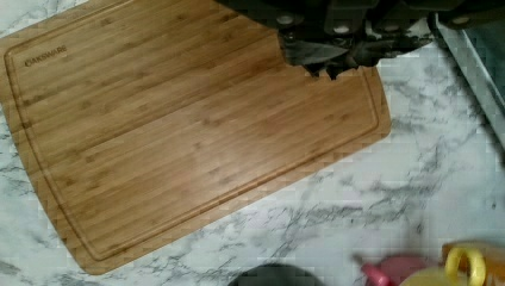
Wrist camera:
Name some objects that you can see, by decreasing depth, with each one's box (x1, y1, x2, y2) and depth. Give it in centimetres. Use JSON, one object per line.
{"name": "wooden cutting board", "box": [0, 0, 391, 274], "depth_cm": 42.8}
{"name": "pink cup", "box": [361, 255, 436, 286], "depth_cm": 41.6}

